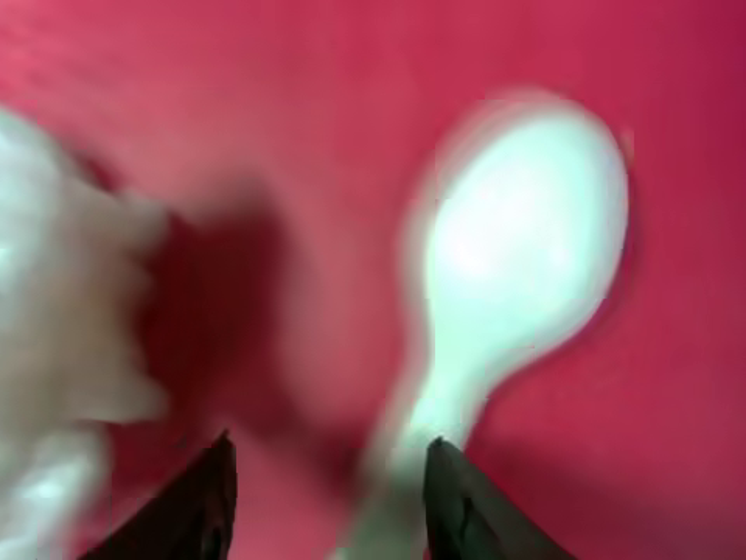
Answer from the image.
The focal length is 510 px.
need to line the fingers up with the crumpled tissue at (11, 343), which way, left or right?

left

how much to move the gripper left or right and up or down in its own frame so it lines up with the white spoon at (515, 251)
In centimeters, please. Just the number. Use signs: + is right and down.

(+3.7, -3.4)

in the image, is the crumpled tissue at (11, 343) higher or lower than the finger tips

higher

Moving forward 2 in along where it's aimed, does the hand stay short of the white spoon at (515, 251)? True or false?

false

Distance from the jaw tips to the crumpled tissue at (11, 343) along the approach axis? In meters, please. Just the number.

0.014

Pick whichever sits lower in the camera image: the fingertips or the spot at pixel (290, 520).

the spot at pixel (290, 520)

